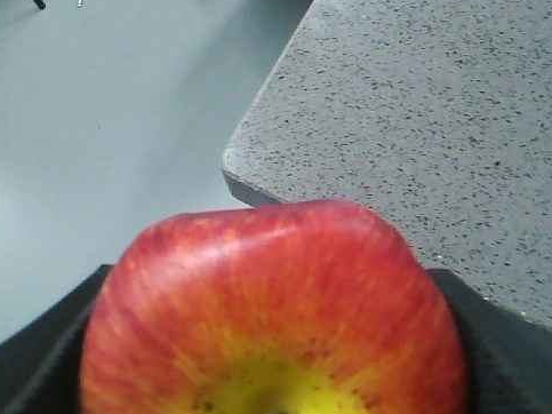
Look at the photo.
Query: Depth check: which is nearer the camera, the apple at x=273, y=333 or point x=308, y=103?
Result: the apple at x=273, y=333
Query: Tell me if point x=312, y=269 is farther away than point x=200, y=55.
Result: no
Query: Camera-to-point x=47, y=340 range, in inches?
Result: approx. 3.5 inches
Query: Determine whether point x=191, y=221 is located at a distance greater than 8 inches from the camera.
Result: no
Query: depth from camera for point x=209, y=222
(in inches)
Result: approx. 3.8 inches
Query: What's the range from the camera to point x=370, y=62, in inches?
Result: approx. 14.1 inches
